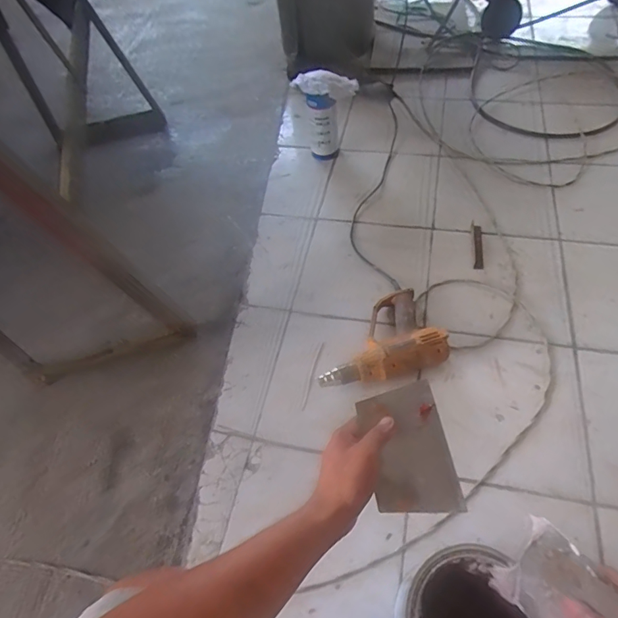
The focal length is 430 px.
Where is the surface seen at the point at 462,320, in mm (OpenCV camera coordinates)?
(337, 25, 943)

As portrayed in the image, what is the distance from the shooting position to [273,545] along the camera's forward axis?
14.97 inches

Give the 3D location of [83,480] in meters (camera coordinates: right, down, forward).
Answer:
(-0.436, 0.332, 0.842)

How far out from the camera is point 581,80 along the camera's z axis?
148.9 cm

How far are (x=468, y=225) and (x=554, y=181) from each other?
32.2 cm

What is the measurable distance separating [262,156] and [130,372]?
0.81 metres

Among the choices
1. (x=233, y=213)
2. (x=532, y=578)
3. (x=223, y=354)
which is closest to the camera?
(x=532, y=578)

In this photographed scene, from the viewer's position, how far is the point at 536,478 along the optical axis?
0.75 meters

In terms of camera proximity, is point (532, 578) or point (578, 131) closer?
point (532, 578)

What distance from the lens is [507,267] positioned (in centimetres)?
102.8

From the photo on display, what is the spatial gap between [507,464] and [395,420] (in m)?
0.41

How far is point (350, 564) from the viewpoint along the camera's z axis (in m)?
0.70

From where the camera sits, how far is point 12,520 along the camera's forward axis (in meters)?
0.81

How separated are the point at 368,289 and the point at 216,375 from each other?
1.288 feet

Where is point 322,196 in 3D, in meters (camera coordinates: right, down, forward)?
(0.039, -0.326, 1.254)

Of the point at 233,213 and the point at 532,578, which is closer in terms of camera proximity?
the point at 532,578

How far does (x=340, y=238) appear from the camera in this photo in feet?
3.73

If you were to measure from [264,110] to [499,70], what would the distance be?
34.37 inches

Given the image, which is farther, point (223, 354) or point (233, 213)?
point (233, 213)

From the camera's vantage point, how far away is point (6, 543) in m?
0.79

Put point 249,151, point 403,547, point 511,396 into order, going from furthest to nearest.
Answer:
point 249,151
point 511,396
point 403,547

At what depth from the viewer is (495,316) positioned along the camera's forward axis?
37.24 inches

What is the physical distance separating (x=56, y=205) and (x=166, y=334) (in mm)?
335
